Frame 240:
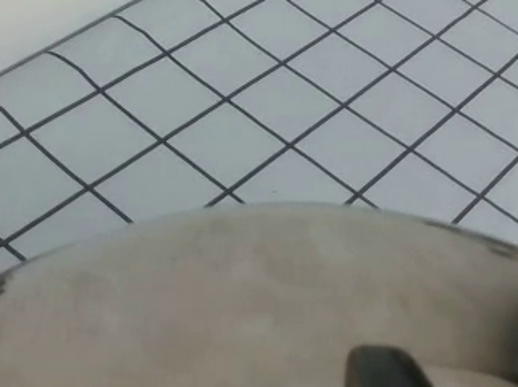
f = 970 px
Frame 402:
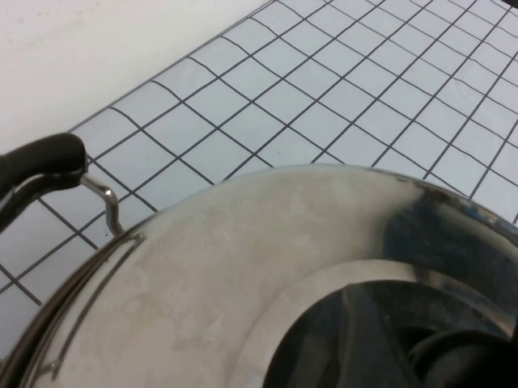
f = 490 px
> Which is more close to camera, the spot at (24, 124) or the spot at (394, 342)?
The spot at (394, 342).
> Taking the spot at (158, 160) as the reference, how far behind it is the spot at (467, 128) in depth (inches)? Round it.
3 inches.
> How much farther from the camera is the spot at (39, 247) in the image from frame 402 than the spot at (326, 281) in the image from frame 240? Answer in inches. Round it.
5 inches.
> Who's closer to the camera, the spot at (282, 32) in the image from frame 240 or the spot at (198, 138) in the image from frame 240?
The spot at (198, 138) in the image from frame 240.
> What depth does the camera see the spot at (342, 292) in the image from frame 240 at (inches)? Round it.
7 inches.
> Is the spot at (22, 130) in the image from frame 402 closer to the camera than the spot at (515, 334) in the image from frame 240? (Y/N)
N.
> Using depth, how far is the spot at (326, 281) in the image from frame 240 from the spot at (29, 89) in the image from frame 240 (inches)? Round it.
11 inches.
